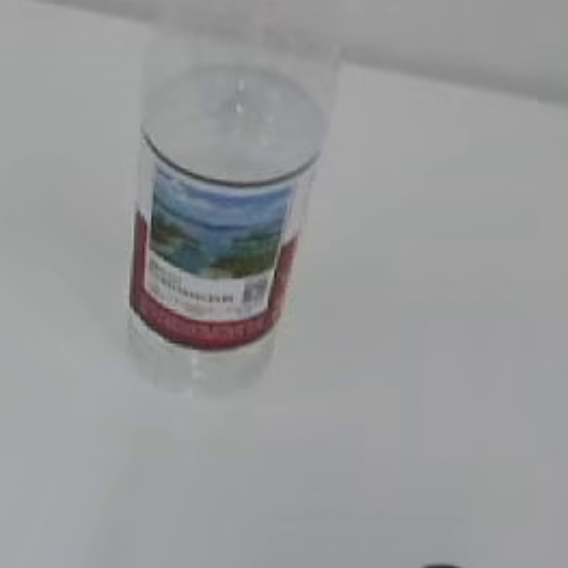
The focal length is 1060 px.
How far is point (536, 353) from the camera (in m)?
0.467
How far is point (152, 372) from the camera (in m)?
0.442
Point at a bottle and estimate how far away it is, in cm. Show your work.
Pixel: (240, 83)
Edges: (144, 141), (319, 152)
Size in pixels = sqrt((319 - 144)^2 + (152 - 141)^2) = 175 px
True size: about 5.7 cm
Depth = focal length * true size / size in pixels = 1060 * 5.7 / 175 = 34.5 cm
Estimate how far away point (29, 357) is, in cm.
45.5
